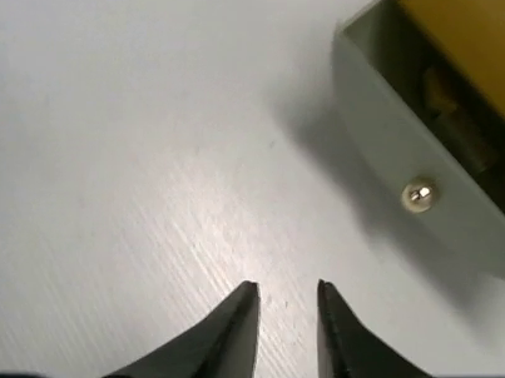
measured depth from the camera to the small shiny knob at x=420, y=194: 31cm.
